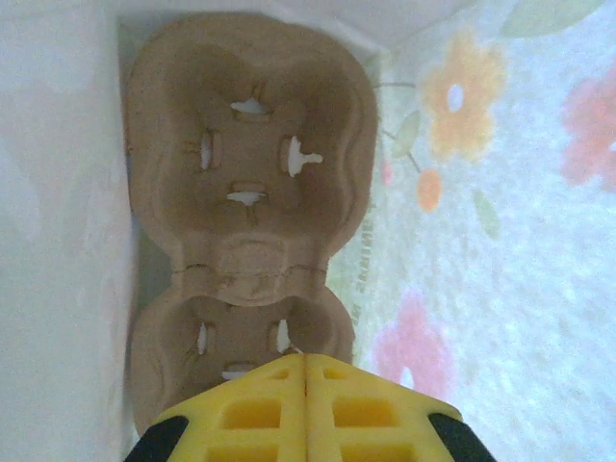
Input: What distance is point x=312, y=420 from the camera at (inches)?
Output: 2.4in
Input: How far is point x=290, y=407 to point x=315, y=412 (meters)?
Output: 0.005m
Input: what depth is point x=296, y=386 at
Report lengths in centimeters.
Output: 7.3cm
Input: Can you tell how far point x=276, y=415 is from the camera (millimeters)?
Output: 70mm
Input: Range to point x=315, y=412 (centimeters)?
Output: 6.4cm
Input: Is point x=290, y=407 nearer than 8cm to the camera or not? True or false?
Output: True
